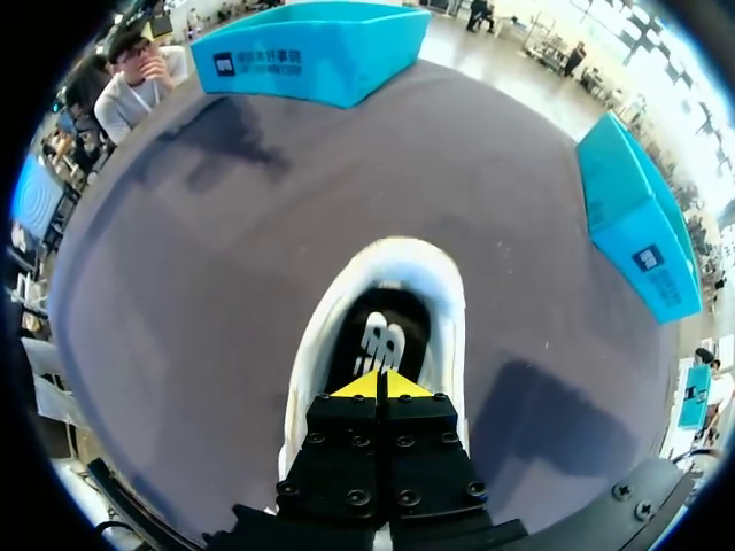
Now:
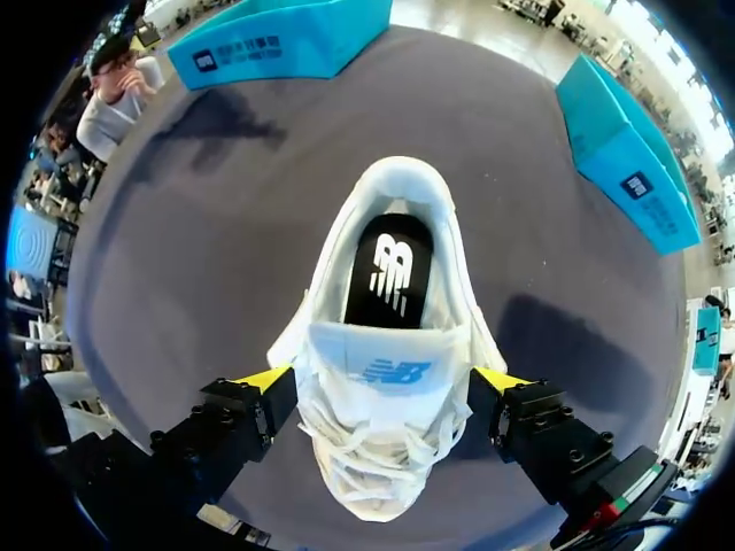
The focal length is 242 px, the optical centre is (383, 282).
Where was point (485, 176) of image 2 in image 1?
[496, 243]
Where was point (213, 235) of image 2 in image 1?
[197, 266]
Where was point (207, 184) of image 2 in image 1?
[200, 205]
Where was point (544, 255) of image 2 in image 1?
[546, 332]
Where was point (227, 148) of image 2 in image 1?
[227, 169]
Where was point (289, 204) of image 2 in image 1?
[282, 250]
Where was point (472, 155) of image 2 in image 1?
[486, 218]
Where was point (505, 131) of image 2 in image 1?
[522, 192]
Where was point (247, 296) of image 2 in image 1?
[225, 343]
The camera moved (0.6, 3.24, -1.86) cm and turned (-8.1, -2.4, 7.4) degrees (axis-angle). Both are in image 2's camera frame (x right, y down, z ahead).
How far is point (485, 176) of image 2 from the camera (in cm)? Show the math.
Match in image 1: (496, 243)
Lens distortion: too large to triangulate
Estimated depth: about 24.6 cm
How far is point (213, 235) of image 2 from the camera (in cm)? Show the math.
Match in image 1: (197, 266)
Lens distortion: too large to triangulate
Estimated depth: about 21.8 cm
